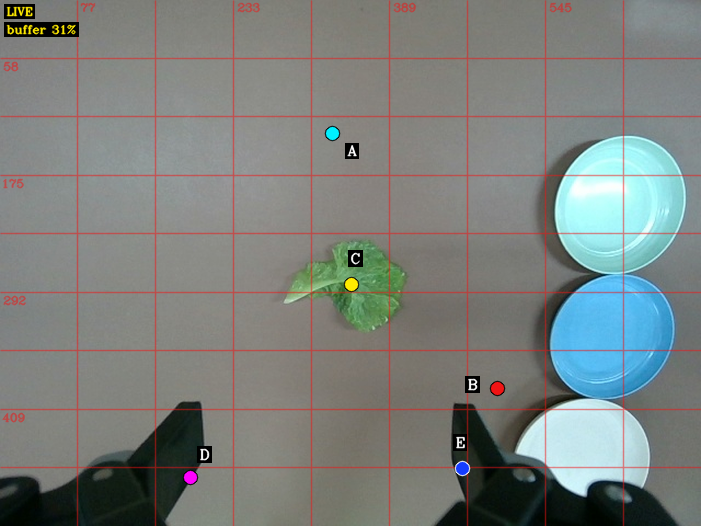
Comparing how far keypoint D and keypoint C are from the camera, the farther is keypoint C.
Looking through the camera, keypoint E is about 136 mm away.
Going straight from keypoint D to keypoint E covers 89 mm.
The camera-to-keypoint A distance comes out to 591 mm.
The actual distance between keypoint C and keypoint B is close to 294 mm.
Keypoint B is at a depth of 671 mm.
